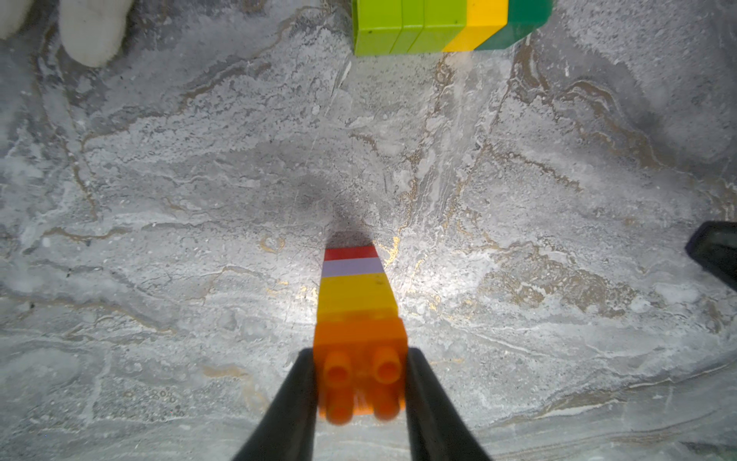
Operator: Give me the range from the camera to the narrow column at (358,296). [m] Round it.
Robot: 0.11
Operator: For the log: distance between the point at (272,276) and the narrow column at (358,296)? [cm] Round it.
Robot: 8
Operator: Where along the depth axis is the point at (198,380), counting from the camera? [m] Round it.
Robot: 0.17
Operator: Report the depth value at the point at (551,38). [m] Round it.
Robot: 0.14
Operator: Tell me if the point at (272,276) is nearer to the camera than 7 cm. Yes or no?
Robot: no
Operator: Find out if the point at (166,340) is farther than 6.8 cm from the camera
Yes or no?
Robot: yes
